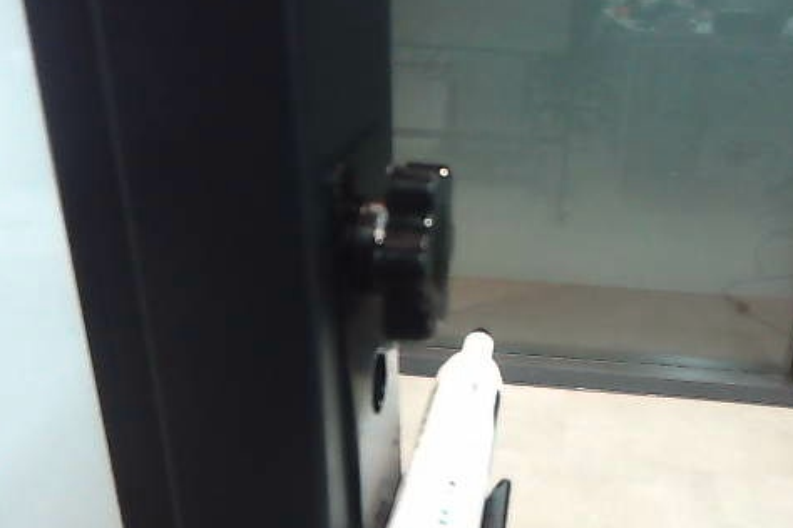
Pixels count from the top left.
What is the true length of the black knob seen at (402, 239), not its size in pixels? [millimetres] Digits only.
21
